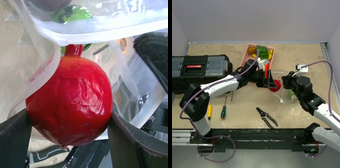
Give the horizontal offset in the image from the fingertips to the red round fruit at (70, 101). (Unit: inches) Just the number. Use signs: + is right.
+0.1
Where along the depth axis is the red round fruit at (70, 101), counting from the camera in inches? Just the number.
4.3
